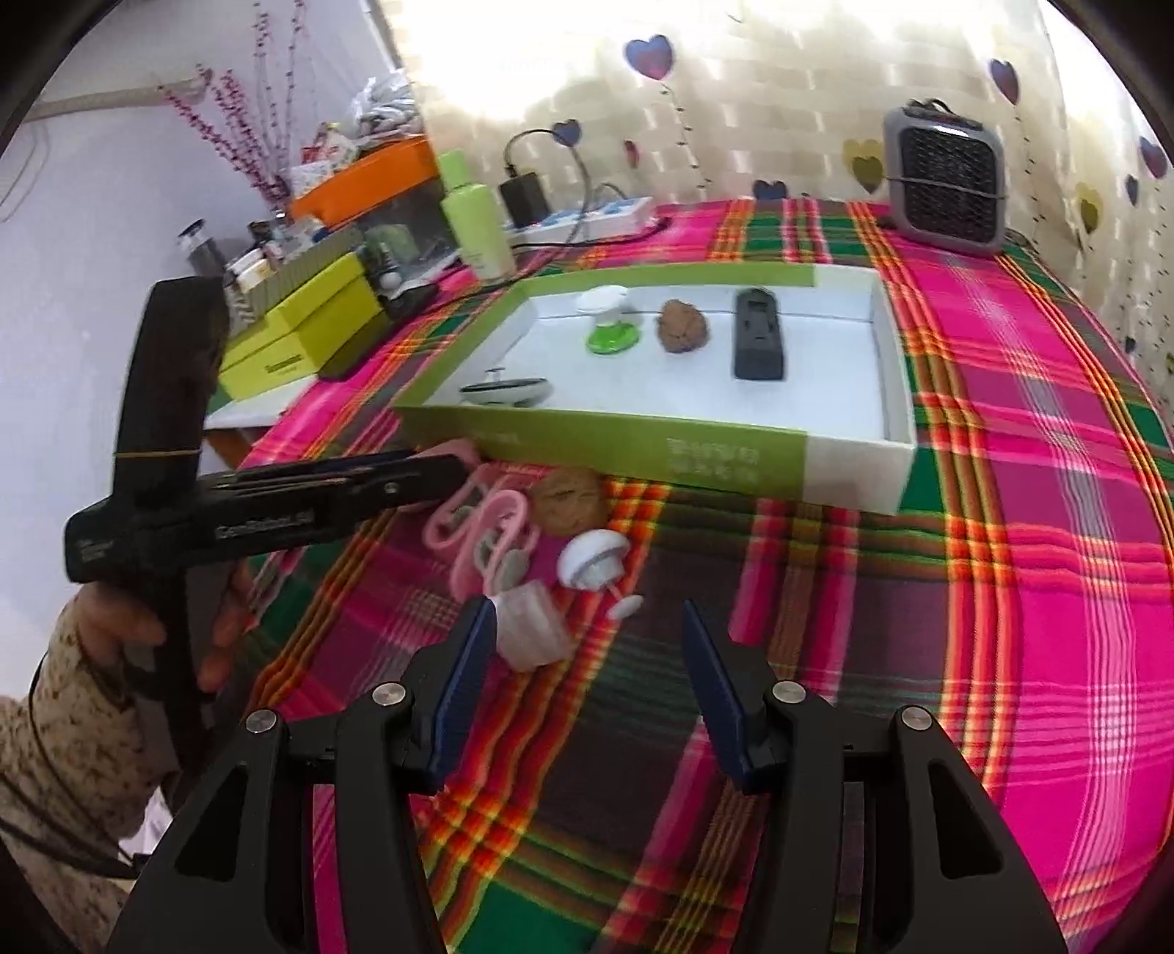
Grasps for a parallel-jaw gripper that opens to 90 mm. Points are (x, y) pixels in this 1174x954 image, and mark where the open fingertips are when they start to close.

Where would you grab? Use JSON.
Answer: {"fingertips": [[541, 547], [673, 606]]}

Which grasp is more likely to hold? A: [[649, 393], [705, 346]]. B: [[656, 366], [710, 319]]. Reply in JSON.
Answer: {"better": "B", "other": "finger_hits_object"}

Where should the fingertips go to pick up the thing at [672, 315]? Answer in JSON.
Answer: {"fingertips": [[646, 362], [718, 323]]}

